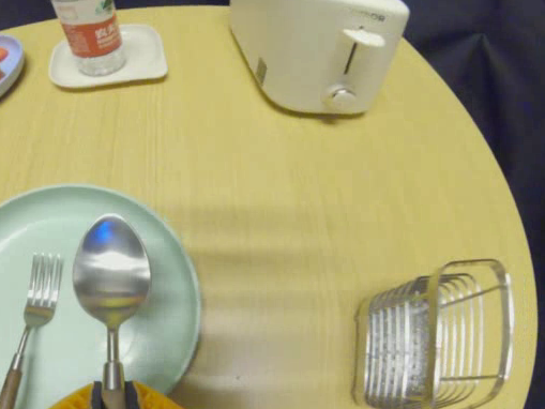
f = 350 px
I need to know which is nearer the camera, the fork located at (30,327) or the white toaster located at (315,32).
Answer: the fork
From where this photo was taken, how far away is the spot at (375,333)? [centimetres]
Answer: 23.4 cm
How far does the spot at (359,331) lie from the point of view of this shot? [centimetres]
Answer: 25.8 cm
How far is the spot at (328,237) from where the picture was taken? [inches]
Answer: 11.9 in
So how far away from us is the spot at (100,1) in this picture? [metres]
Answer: 0.258 m
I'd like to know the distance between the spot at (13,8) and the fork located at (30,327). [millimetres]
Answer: 662 mm
